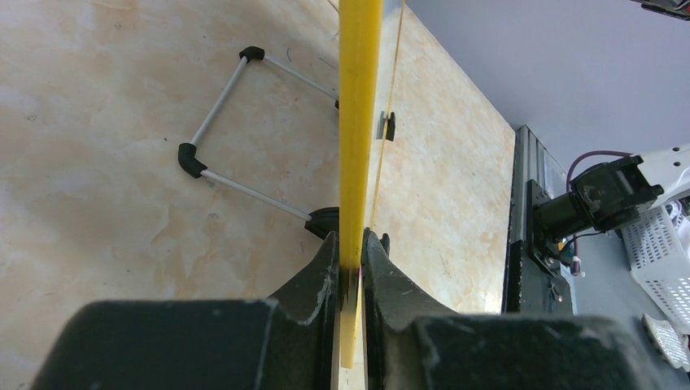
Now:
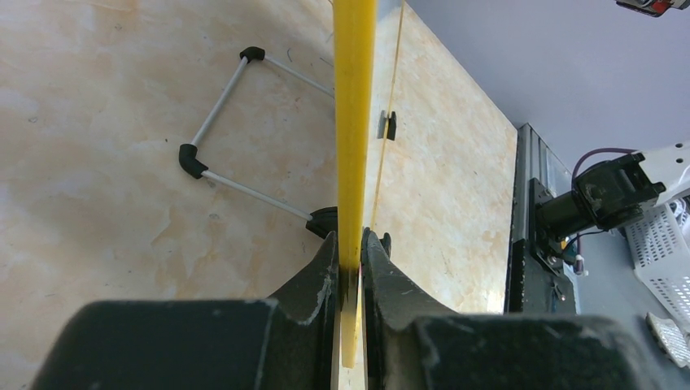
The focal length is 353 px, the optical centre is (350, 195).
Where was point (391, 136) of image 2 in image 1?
[390, 137]
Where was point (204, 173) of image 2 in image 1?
[203, 172]
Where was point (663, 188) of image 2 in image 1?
[661, 191]
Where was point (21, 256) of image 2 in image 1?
[19, 254]
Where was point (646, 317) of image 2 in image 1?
[642, 318]
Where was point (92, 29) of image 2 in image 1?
[91, 27]
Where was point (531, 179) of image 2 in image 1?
[529, 181]
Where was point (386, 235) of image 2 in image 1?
[385, 235]
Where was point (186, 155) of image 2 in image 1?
[185, 154]
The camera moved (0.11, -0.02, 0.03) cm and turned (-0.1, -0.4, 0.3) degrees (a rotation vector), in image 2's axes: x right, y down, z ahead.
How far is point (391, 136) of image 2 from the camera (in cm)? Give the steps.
Same point in image 1: (390, 137)
Lens distortion: small
With the camera's turn undone = (390, 137) rotated by (0.1, 0.4, -0.3) degrees = (392, 136)
Parallax in x = 392 - 391 = 1 px, too small to triangulate
Estimated depth ~ 41.4 cm
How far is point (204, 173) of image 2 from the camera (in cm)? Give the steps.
Same point in image 1: (203, 172)
Lens distortion: small
With the camera's turn undone = (203, 172) rotated by (0.1, 0.4, -0.3) degrees = (206, 172)
Parallax in x = 206 - 204 = 2 px, too small to triangulate
Estimated depth ~ 24.0 cm
